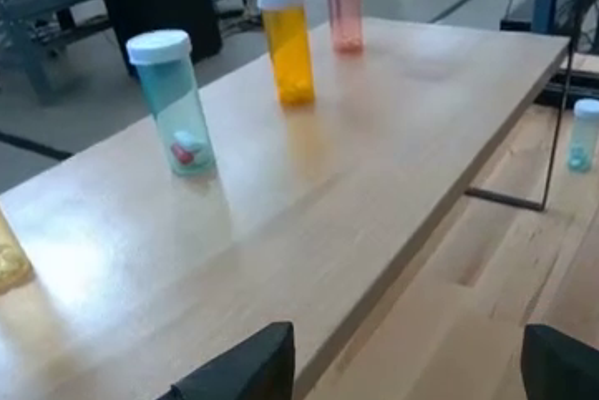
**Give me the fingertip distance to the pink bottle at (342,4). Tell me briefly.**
Around 32.8 cm, I'd say.

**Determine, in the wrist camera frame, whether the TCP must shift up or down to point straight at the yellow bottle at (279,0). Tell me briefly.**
Go up to aim at the yellow bottle at (279,0).

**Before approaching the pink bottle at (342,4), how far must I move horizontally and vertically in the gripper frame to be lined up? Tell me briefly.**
The gripper should go 3.0 cm left and 9.3 cm up.

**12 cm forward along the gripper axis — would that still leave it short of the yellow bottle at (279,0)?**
Yes.

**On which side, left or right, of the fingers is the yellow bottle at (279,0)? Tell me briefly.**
Left for the yellow bottle at (279,0).

